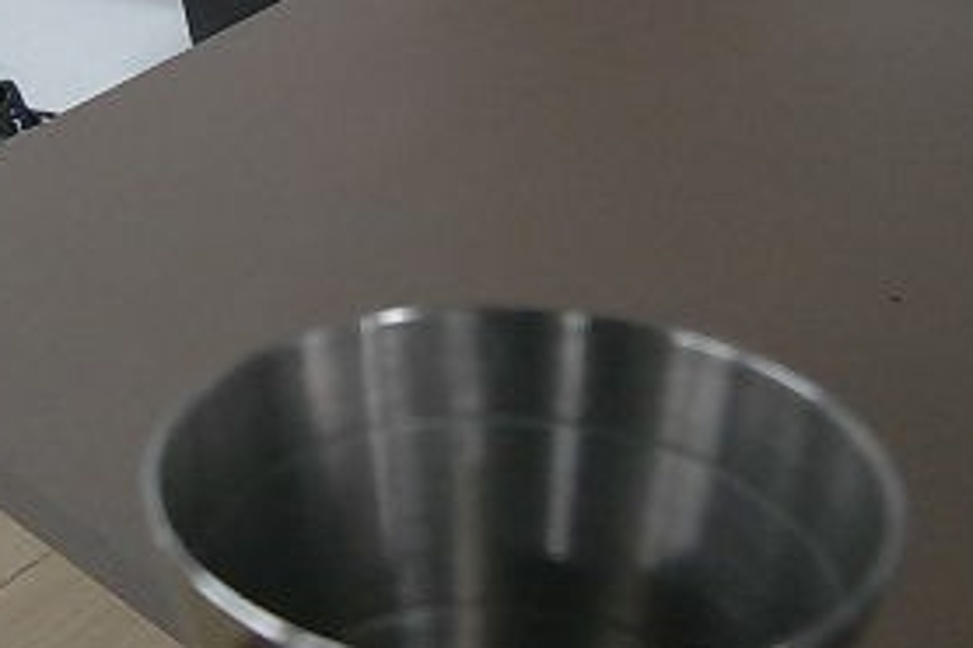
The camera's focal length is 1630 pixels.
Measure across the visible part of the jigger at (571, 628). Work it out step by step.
Physical span ≈ 5.0 cm
Edge pixels: (190, 628), (859, 628)
Span in the image = 859 - 190 = 669 px
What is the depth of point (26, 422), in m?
0.488
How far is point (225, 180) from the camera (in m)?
0.604
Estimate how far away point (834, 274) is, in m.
0.491
